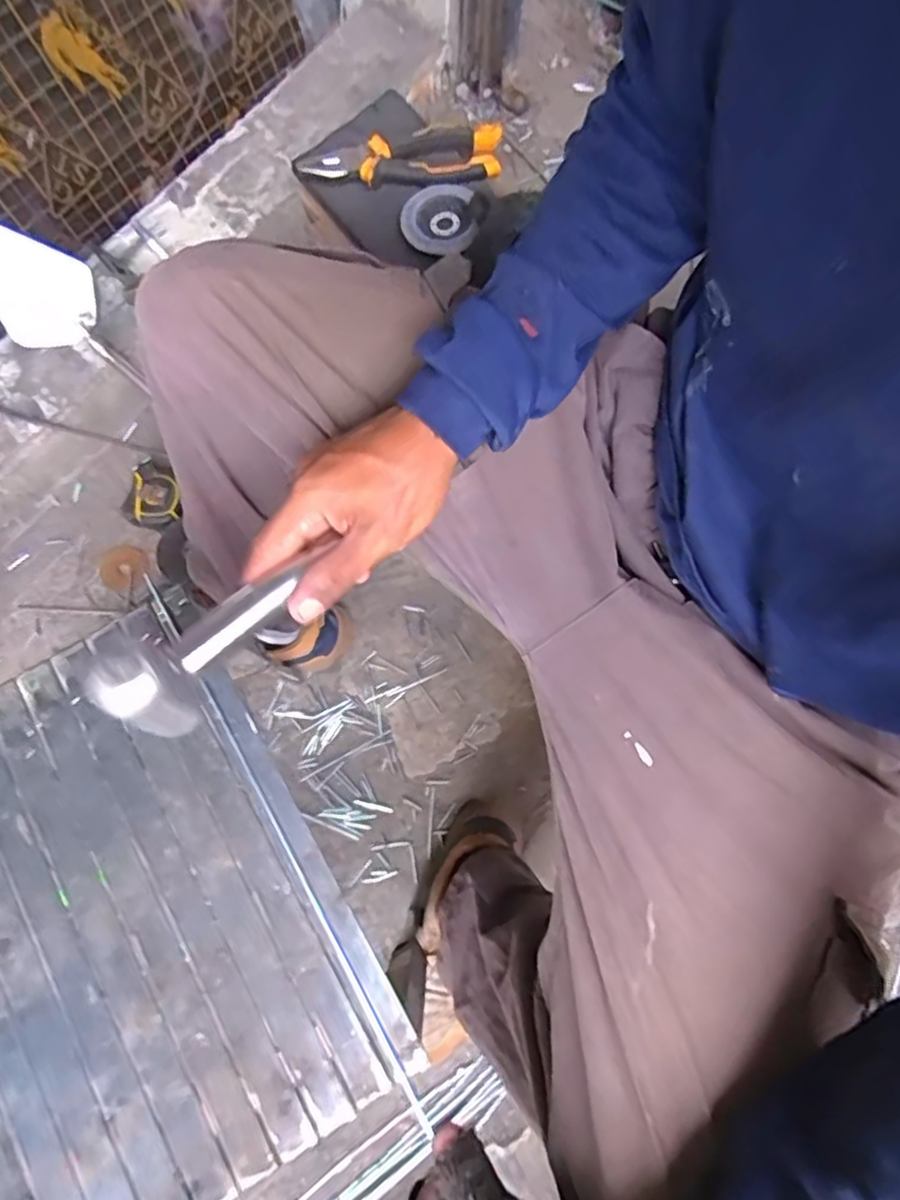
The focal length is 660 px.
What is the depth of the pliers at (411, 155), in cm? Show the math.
Edges: (293, 166), (497, 151)
Real size across the view ≈ 19.9 cm
Size in pixels = √((497 − 293)² + (166 − 151)²) = 205 px
Depth = focal length × real size / size in pixels = 660 × 19.9 / 205 = 64.1 cm
